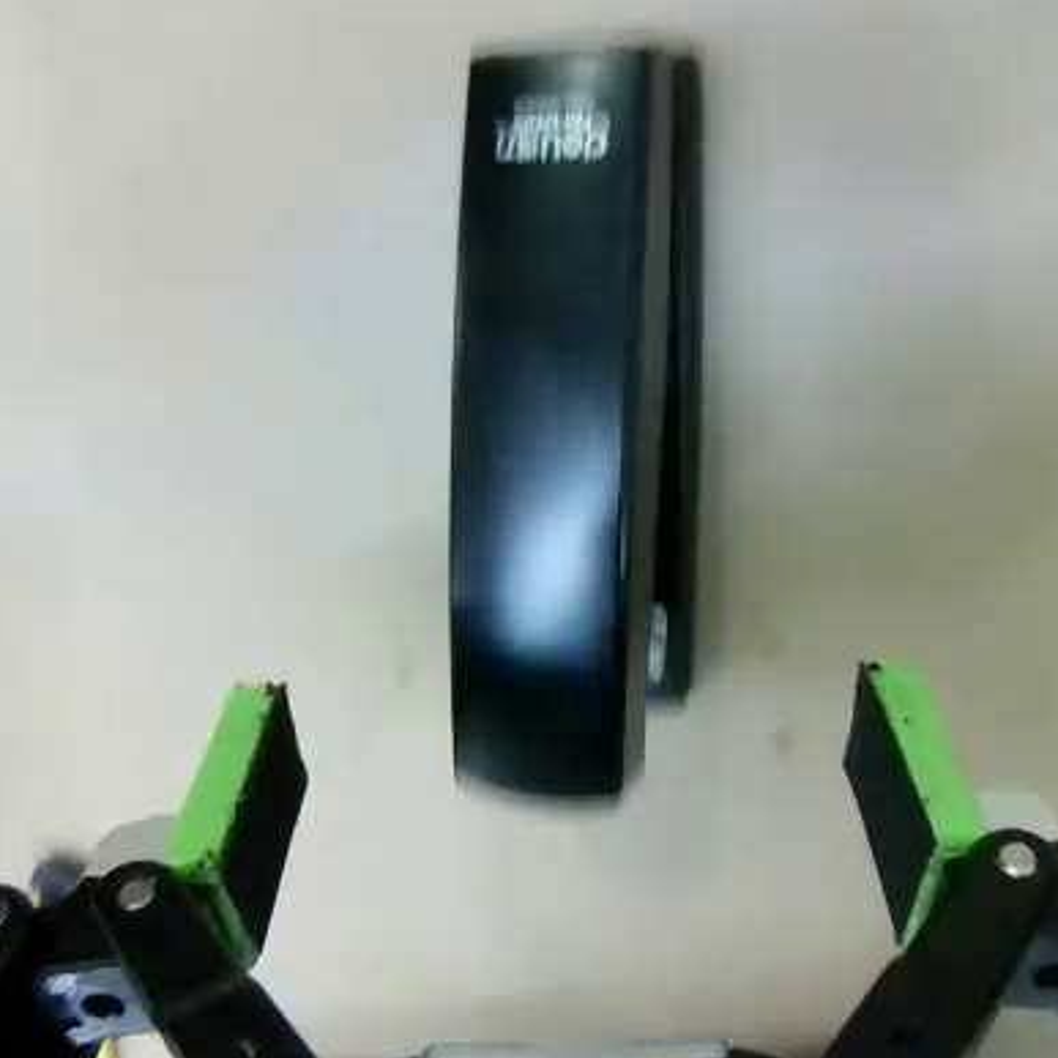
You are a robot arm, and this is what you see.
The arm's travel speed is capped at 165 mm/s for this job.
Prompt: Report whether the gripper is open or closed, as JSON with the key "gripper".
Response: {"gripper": "open"}

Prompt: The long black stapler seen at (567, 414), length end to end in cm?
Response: 11.1 cm

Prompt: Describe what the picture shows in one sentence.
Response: A glossy black stapler lies on a pale surface, with two green and black gripper fingers spread apart below it on either side.

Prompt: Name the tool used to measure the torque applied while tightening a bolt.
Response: A torque wrench

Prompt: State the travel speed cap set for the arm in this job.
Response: The arm's travel speed is capped at 165 mm/s.

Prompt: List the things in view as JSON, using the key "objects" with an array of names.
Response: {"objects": ["black stapler", "two gripper fingers with green and black pads", "pale surface"]}

